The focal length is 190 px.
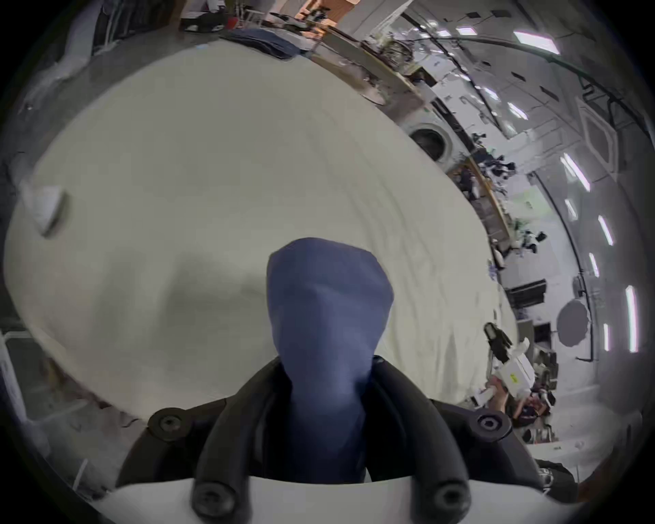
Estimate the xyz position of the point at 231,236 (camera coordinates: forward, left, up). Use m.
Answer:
(0.215, 0.117, 0.032)

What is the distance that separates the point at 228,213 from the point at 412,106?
1616mm

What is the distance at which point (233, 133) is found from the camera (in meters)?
0.250

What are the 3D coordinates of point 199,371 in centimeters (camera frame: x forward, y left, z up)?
(15.0, 13.2, -11.2)

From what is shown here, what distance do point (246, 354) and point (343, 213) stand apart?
269 millimetres

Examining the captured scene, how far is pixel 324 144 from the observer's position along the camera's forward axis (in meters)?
0.370

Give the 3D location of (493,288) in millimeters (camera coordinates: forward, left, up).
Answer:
(941, -1057, -166)

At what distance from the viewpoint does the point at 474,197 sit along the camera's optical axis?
11.906 feet

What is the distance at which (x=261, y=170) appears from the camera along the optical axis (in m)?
0.264

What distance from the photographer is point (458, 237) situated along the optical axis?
0.714 meters

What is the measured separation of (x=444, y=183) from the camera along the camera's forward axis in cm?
87.2

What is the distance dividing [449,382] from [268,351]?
547mm

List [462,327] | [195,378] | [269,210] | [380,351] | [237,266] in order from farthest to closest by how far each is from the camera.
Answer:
[462,327] > [380,351] > [269,210] > [237,266] > [195,378]

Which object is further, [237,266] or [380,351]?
[380,351]

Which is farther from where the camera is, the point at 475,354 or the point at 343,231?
the point at 475,354

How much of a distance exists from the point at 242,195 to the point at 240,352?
19.7cm

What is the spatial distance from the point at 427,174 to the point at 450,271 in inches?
17.80

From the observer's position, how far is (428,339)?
1.331 feet

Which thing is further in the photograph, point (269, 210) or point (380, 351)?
point (380, 351)

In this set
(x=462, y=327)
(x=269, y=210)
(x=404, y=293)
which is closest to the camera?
(x=269, y=210)

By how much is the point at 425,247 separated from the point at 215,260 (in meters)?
0.497

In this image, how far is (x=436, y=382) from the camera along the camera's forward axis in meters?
0.389

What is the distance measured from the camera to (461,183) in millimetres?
3601
